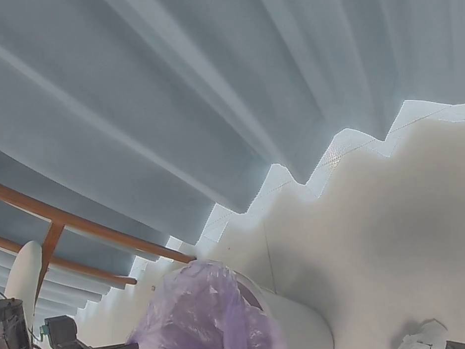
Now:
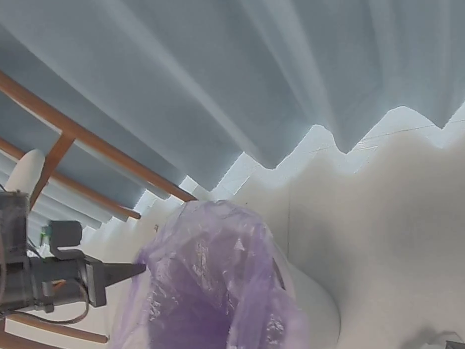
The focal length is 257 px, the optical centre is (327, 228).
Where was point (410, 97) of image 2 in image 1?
[349, 119]
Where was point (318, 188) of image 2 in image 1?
[289, 220]
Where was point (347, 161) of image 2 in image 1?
[308, 190]
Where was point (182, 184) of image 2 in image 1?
[168, 244]
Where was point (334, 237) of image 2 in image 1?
[311, 261]
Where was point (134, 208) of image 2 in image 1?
[129, 274]
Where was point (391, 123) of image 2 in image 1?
[339, 145]
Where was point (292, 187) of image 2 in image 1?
[266, 224]
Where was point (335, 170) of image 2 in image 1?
[299, 200]
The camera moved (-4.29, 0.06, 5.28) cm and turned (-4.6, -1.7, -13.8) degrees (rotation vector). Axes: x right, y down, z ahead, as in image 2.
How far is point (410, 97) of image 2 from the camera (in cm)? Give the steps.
Match in image 1: (349, 119)
Lens distortion: too large to triangulate
Depth by eye: about 49.4 cm
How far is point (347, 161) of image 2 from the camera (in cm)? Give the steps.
Match in image 1: (308, 190)
Lens distortion: small
Without the rotation = (308, 190) rotated by (4.6, 1.7, 13.8) degrees = (328, 166)
Parallax in x = 328 - 347 = -19 px
Pixels from centre = 328 - 327 = 1 px
Depth = (focal length * move right - pixels from centre * move ahead) / parallax = (257 * (-4.29) - 1 * 5.28) / (-19) = (-1102.53 - 5.28) / (-19) = -1107.81 / (-19) = 58.3 cm
